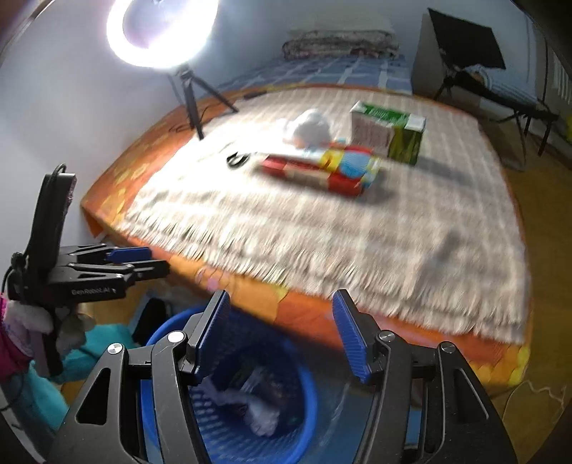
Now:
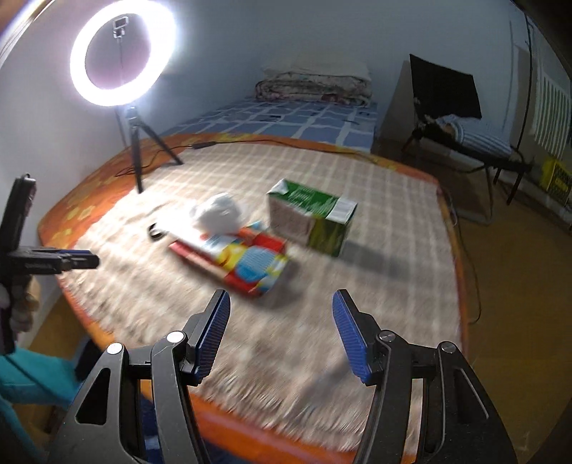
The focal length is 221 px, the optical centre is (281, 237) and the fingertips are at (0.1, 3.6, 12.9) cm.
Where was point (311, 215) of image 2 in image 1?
[391, 126]
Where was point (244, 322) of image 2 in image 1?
[352, 217]
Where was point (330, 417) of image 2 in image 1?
[443, 297]
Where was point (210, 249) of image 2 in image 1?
[310, 156]
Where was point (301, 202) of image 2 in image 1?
[380, 118]
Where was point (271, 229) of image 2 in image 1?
[353, 146]
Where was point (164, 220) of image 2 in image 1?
[247, 146]
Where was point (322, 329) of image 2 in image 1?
[420, 218]
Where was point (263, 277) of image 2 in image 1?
[364, 173]
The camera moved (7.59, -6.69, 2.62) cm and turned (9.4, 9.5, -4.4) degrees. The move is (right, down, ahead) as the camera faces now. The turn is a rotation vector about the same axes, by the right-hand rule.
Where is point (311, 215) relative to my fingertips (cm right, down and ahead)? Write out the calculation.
Match in image 1: (391, 126)
Lens distortion: too large to triangulate
Depth ≈ 24.8 cm
Right of the camera = (x - centre x) × depth / focal length = (311 - 281) × 24.8 / 221 = 3.4 cm
Down from the camera = (y - centre y) × depth / focal length = (215 - 237) × 24.8 / 221 = -2.5 cm
From the fingertips = (right, down, depth) - fingertips = (3.4, -2.5, 24.8) - (0.1, 3.6, 12.9) = (3.3, -6.1, 11.9) cm
Between the fingers? no
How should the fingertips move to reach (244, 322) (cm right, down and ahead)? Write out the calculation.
Match in image 1: (352, 217)
Lens distortion: too large to triangulate
Depth ≈ 21.4 cm
Right of the camera ≈ -3.7 cm
Down from the camera ≈ 8.8 cm
From the fingertips = (right, down, depth) - fingertips = (-3.7, 8.8, 21.4) - (0.1, 3.6, 12.9) = (-3.8, 5.2, 8.5) cm
Between the fingers? no
